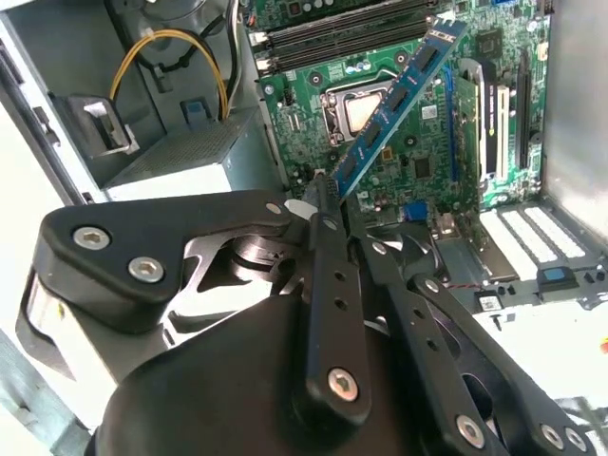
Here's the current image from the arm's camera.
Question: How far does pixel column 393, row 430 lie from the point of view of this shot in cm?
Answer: The depth of pixel column 393, row 430 is 6.9 cm.

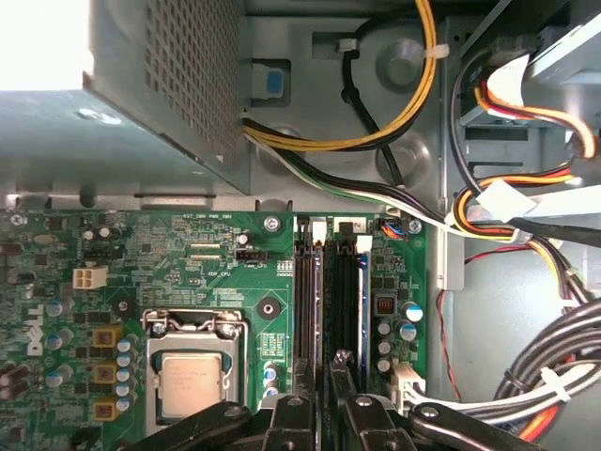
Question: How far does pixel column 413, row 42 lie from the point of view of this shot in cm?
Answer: The depth of pixel column 413, row 42 is 20.0 cm.

